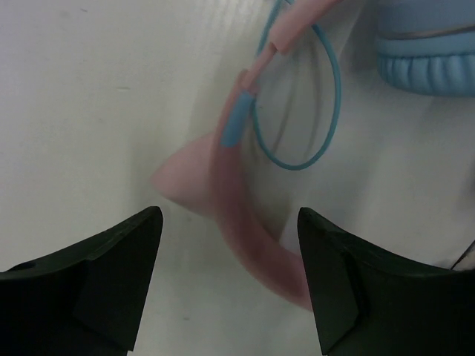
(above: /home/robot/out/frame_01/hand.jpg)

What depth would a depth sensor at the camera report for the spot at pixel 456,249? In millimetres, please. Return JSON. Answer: {"value_mm": 176}
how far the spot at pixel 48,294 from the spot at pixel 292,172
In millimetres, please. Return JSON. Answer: {"value_mm": 123}
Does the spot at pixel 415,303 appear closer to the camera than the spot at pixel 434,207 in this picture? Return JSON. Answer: {"value": true}
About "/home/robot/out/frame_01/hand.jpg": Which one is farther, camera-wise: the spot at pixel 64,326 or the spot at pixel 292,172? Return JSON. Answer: {"value": "spot at pixel 292,172"}
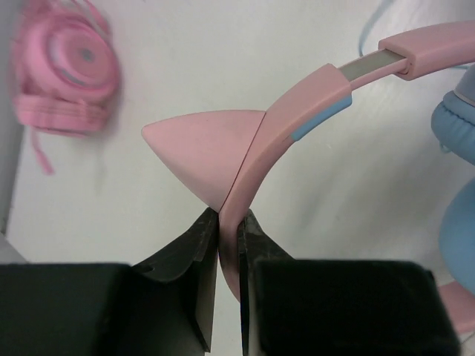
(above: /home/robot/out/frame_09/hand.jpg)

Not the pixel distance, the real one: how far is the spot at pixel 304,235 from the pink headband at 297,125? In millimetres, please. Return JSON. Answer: {"value_mm": 251}
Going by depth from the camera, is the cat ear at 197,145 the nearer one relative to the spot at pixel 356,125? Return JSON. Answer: {"value": true}
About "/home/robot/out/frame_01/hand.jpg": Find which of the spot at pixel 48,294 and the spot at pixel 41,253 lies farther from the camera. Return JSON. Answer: {"value": "spot at pixel 41,253"}
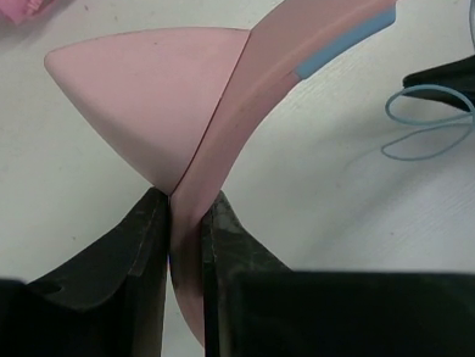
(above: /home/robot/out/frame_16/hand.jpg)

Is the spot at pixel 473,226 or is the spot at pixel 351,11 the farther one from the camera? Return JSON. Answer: {"value": "spot at pixel 473,226"}
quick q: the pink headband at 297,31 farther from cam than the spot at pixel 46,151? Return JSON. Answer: {"value": false}
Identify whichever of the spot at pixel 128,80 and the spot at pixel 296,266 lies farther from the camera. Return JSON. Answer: {"value": "spot at pixel 296,266"}
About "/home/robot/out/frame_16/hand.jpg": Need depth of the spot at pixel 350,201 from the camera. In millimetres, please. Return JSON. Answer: {"value_mm": 445}
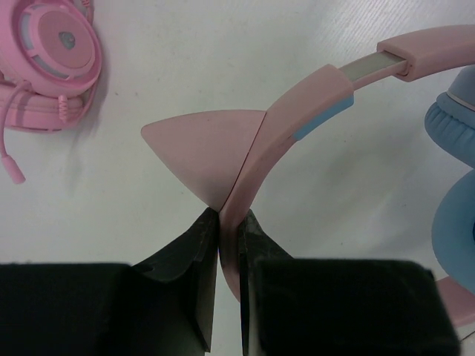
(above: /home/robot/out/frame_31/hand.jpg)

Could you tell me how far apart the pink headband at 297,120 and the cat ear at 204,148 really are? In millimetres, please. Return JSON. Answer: {"value_mm": 39}
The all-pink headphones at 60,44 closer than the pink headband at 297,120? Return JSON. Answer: {"value": false}
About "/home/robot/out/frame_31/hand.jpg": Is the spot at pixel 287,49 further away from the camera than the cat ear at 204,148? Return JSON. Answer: {"value": true}
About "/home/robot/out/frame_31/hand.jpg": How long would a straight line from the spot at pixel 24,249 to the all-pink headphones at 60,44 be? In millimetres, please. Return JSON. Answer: {"value_mm": 370}
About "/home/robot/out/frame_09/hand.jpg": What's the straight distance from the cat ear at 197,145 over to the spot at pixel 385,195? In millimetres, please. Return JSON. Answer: {"value_mm": 238}
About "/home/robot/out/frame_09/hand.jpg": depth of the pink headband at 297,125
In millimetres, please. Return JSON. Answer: {"value_mm": 102}
